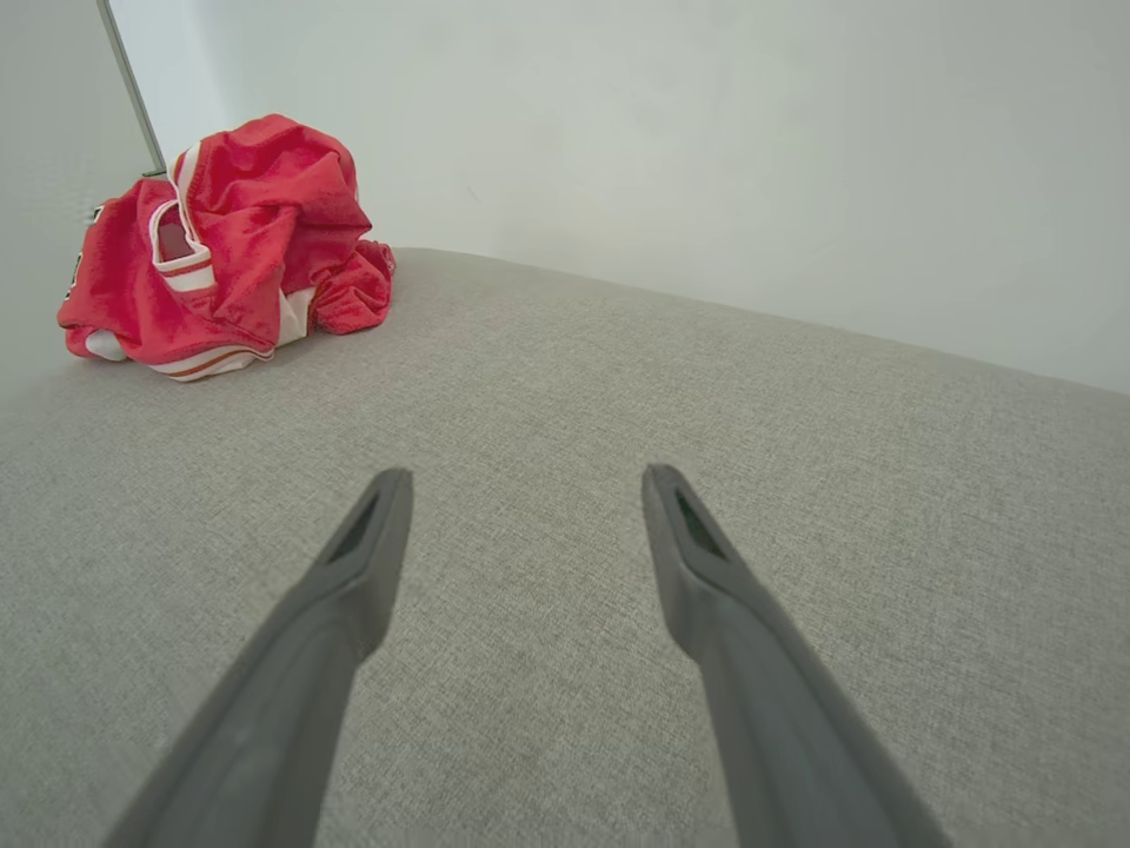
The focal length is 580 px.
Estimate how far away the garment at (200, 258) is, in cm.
35.4
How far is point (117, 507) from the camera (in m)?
0.28
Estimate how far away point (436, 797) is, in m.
0.16
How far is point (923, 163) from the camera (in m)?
0.43
